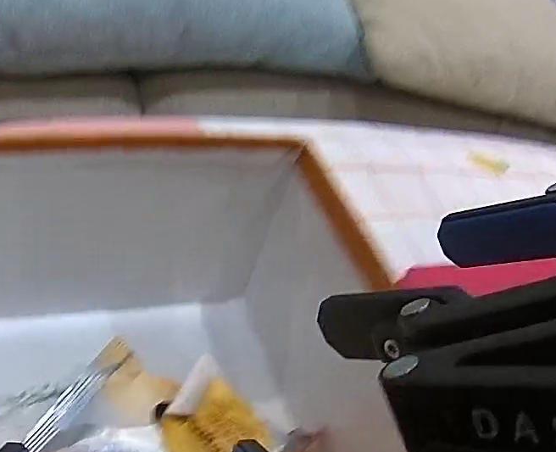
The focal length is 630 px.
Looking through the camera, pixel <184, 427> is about 222 millimetres away.
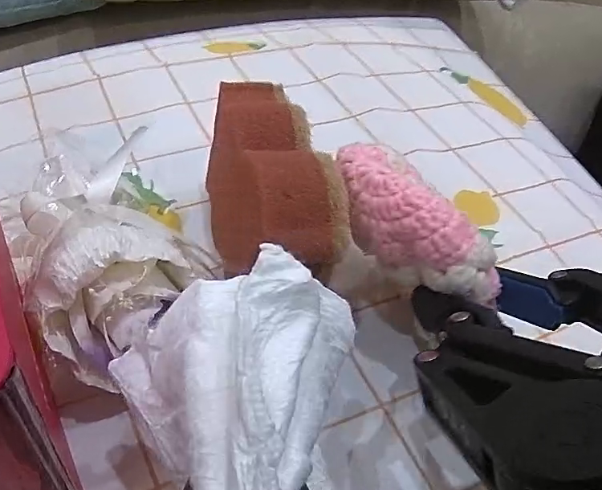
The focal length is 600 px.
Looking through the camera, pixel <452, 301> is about 210 millimetres away.
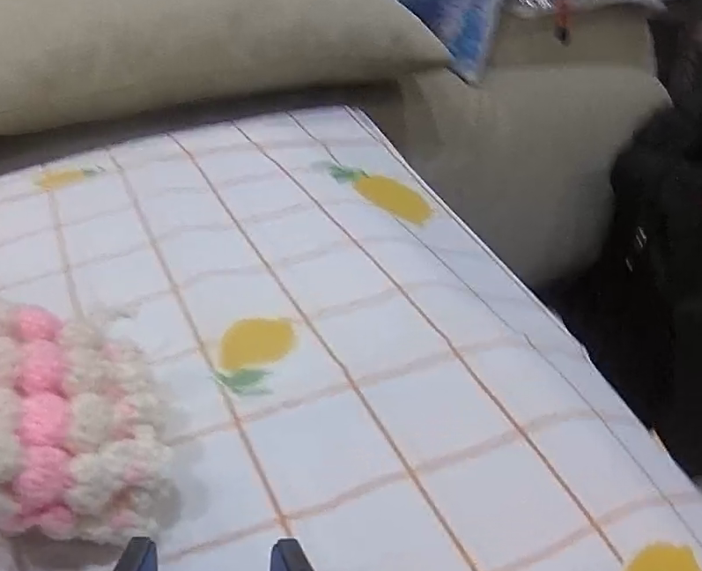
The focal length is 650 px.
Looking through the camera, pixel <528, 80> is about 702 millimetres away.
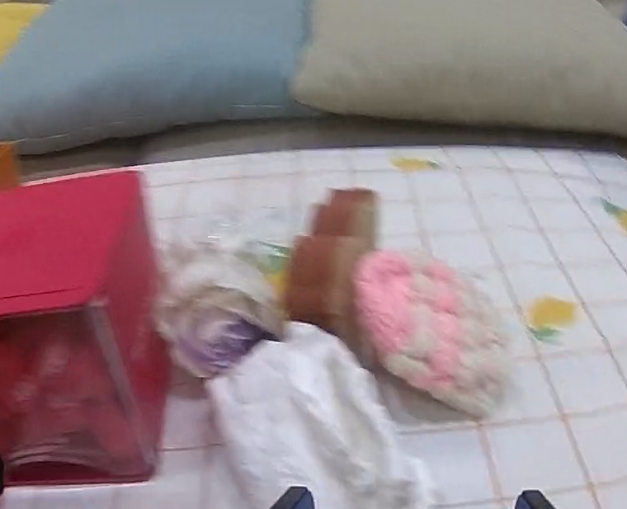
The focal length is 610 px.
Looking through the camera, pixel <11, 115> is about 634 millimetres away.
